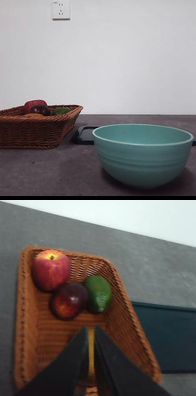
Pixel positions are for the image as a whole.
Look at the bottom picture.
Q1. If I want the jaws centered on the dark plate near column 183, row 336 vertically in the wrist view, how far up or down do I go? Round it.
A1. Nudge it 0.22 metres down.

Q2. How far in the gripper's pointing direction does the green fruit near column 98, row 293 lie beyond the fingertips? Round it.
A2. Close to 0.28 metres.

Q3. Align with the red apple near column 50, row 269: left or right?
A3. Left, judging by the image.

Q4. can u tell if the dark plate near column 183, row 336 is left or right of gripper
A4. That's right.

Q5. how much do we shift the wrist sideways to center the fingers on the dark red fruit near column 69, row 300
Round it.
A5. For the dark red fruit near column 69, row 300: 0.04 metres to the left.

